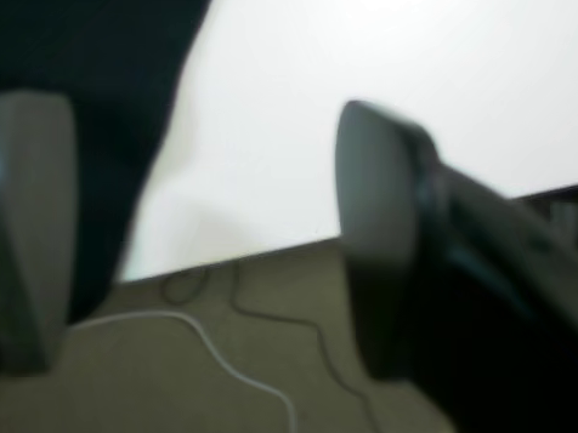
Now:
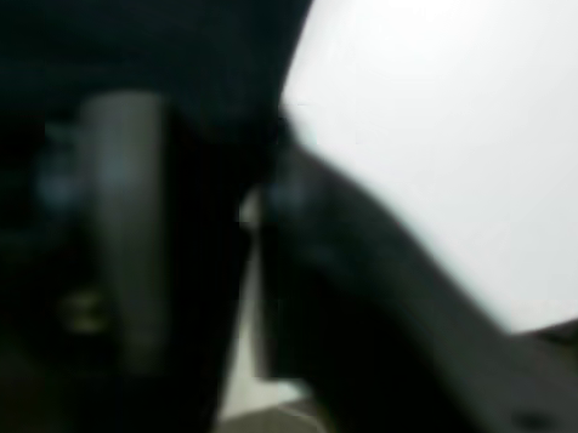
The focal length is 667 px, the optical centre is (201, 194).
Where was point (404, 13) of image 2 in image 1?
out of view
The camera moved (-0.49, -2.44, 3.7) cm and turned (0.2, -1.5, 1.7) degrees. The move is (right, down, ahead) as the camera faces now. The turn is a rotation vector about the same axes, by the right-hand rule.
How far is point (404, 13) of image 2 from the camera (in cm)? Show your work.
Same point in image 1: out of view, so can't triangulate
Estimated depth ≈ 11.6 cm
